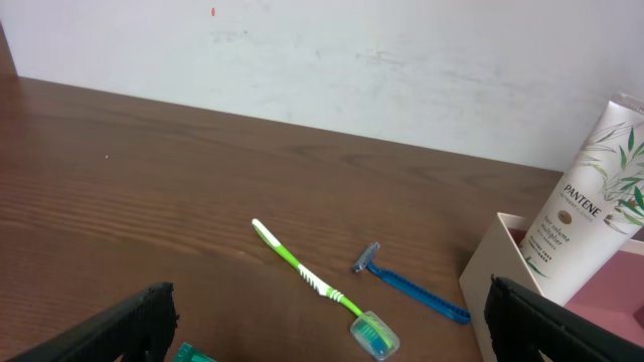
(1) Which way should the end effector shift to line up with the white tube, left or right?
Solution: right
(2) I'd like the distance from the camera to the blue razor. Report lengths in cm. Just the number.
Solution: 31.3
(3) Is the gripper going to be short of the white tube even after moving 6 centimetres in the direction it points? (Y/N)
Solution: Y
(4) How far from the tips of my gripper is the green toothbrush? Report lengths in cm. Just the number.
Solution: 19.1
(5) Which direction along the image's vertical axis must the gripper shift to point at the blue razor?
Solution: down
